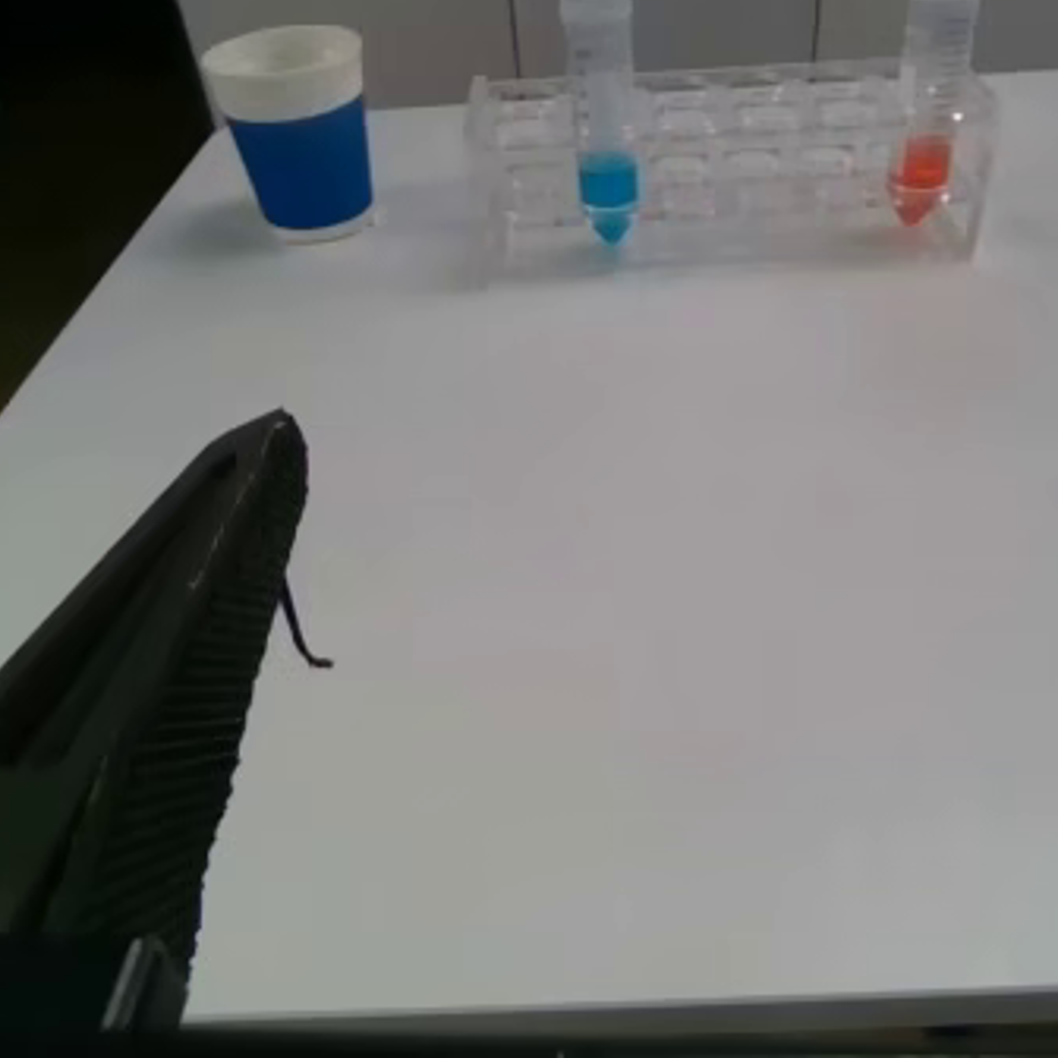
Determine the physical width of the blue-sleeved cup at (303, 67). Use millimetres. roughly 65 millimetres
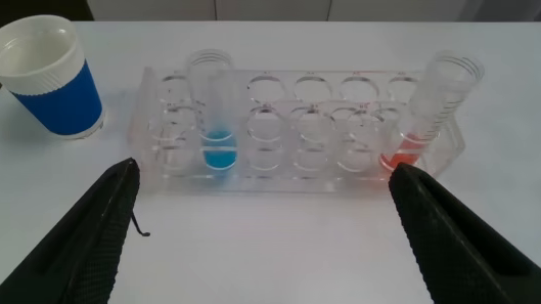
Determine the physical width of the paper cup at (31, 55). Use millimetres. roughly 70 millimetres
